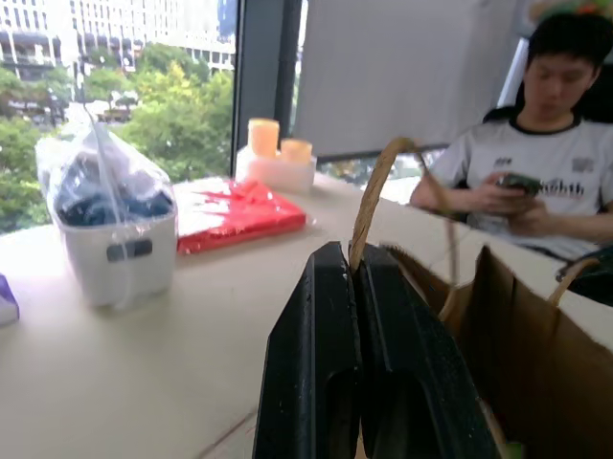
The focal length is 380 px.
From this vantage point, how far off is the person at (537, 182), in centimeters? Looks like 75.8 centimeters.
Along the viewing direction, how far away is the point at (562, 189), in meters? 0.922 meters or so.
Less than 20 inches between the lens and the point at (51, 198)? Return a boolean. true
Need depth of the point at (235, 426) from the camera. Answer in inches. Roughly 10.1 inches.
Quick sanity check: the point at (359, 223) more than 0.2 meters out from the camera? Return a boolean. false
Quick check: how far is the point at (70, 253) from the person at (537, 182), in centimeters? I get 80.9 centimeters.
